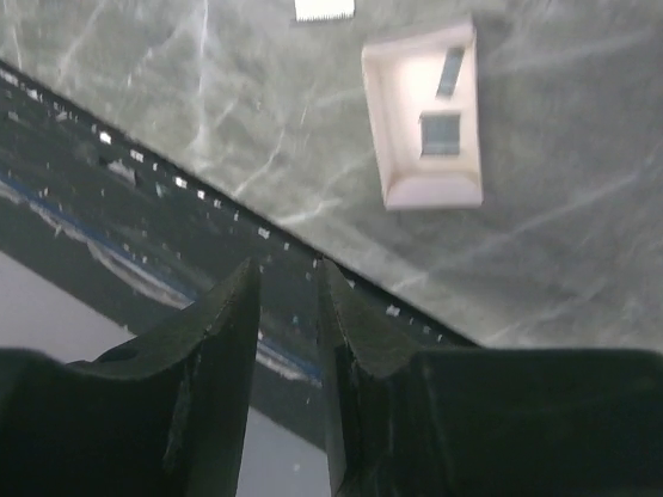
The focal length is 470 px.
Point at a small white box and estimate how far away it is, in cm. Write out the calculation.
Position in the image: (421, 90)
Edge pixels: (417, 29), (426, 207)
Size in the image = sqrt((426 - 417)^2 + (207 - 29)^2) = 178 px
Actual size: about 5.7 cm
Distance from the camera = focal length * actual size / size in the image = 470 * 5.7 / 178 = 15.1 cm
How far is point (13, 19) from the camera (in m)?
0.189
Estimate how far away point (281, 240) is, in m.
0.196
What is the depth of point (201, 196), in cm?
19.9
